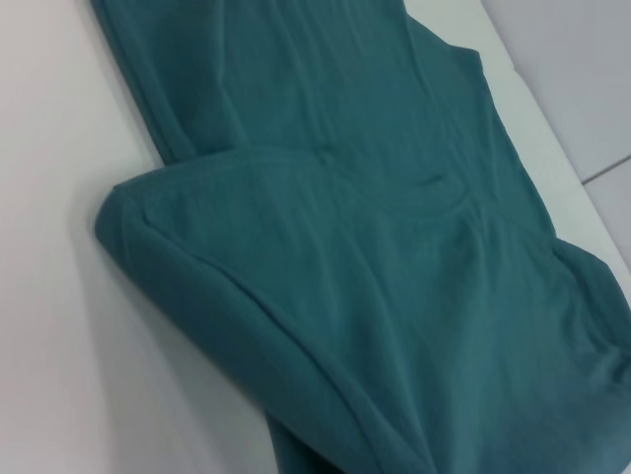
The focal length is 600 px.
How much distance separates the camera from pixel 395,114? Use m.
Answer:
approximately 0.472 m
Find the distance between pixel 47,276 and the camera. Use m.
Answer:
approximately 0.205 m
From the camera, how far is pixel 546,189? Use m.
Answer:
approximately 0.699 m
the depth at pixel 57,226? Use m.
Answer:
approximately 0.215 m
